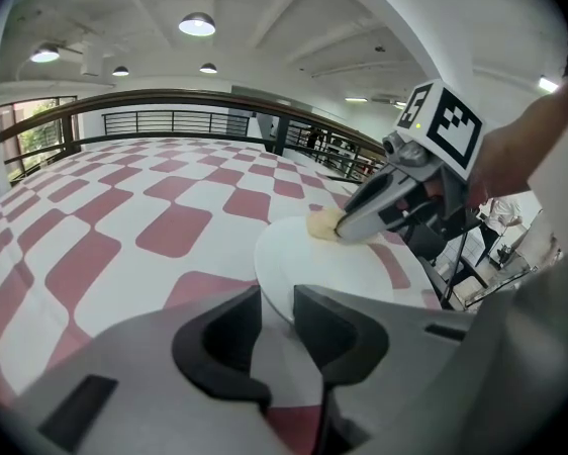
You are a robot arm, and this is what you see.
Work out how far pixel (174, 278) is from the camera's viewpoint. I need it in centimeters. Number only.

11.0

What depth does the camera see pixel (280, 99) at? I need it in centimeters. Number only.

477.5

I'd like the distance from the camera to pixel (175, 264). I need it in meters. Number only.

0.120

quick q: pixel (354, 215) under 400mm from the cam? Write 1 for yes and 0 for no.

1

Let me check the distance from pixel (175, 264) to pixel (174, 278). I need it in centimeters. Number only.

1.5

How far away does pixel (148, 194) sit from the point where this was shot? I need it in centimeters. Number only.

18.1

